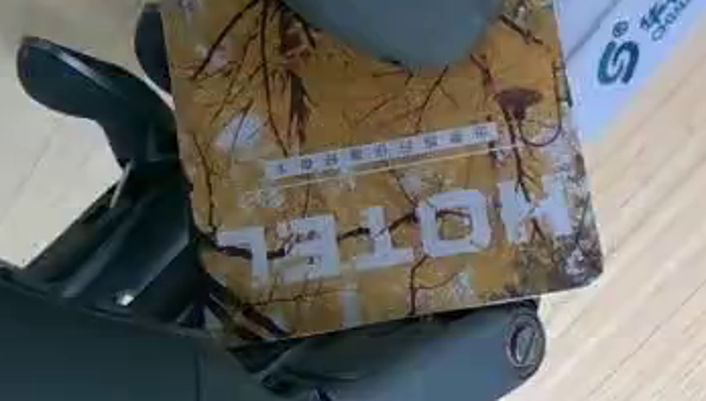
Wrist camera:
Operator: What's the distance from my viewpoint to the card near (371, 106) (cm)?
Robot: around 12.2 cm
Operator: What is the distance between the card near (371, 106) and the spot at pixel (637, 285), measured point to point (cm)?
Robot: around 13.2 cm
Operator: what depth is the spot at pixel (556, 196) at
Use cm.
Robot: around 12.2 cm
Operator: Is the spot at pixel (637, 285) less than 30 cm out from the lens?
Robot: yep
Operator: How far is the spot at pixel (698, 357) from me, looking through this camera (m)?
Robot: around 0.245 m
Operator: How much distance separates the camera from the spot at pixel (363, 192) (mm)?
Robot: around 122 mm
